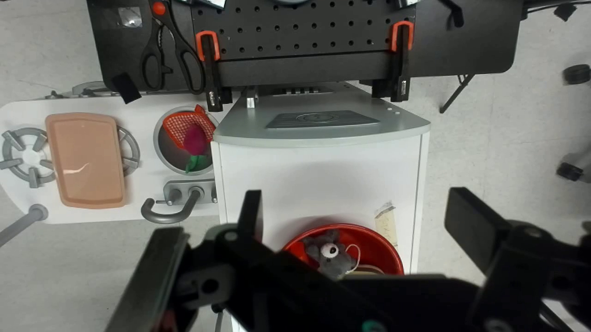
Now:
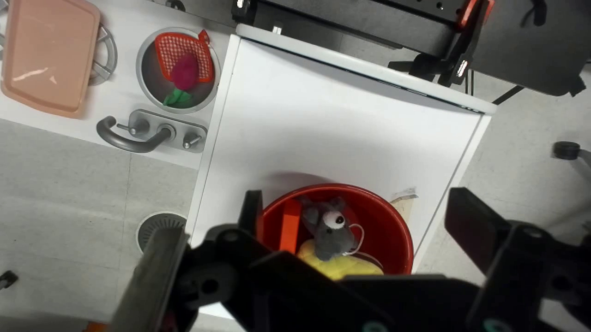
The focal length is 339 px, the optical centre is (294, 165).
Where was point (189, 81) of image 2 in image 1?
[200, 146]
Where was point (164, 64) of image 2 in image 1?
[176, 138]
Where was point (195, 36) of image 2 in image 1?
[193, 110]
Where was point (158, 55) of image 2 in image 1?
[169, 133]
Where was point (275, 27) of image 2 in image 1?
[248, 99]
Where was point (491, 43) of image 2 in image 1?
[426, 52]
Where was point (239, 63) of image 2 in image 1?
[223, 158]
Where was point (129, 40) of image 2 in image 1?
[143, 131]
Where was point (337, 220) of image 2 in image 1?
[331, 251]
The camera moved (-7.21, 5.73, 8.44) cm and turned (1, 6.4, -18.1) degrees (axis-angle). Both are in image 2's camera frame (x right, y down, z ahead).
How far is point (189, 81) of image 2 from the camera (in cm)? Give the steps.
Match in image 1: (200, 146)
Lens distortion: small
Without the rotation = (200, 146) rotated by (-1, -6.4, 18.1) degrees = (169, 116)
Parallax in y = 116 - 81 = 35 px
Pixels from centre = 116 - 165 = -49 px
Depth = (focal length * move down - pixels from centre * move ahead) / parallax = (339 * 5.73 - (-49) * 8.44) / 35 = (1942.47 - (-413.56)) / 35 = 2356.03 / 35 = 67.3 cm
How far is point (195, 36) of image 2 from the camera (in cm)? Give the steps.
Match in image 1: (193, 110)
Lens distortion: small
Without the rotation = (193, 110) rotated by (-1, -6.4, 18.1) degrees = (174, 78)
Parallax in y = 78 - 36 = 42 px
Pixels from centre = 78 - 165 = -87 px
Depth = (focal length * move down - pixels from centre * move ahead) / parallax = (339 * 5.73 - (-87) * 8.44) / 42 = (1942.47 - (-734.28)) / 42 = 2676.75 / 42 = 63.7 cm
